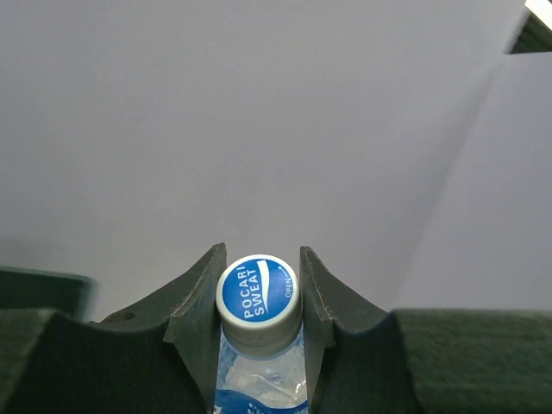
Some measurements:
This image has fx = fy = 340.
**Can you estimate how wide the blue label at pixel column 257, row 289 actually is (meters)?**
Approximately 0.024 meters

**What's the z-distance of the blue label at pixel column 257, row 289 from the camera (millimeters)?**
Approximately 116 millimeters

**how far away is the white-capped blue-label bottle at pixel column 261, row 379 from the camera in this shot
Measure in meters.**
Approximately 0.141 meters

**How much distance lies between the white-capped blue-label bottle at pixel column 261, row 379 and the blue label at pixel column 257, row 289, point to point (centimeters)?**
Approximately 5.1 centimeters

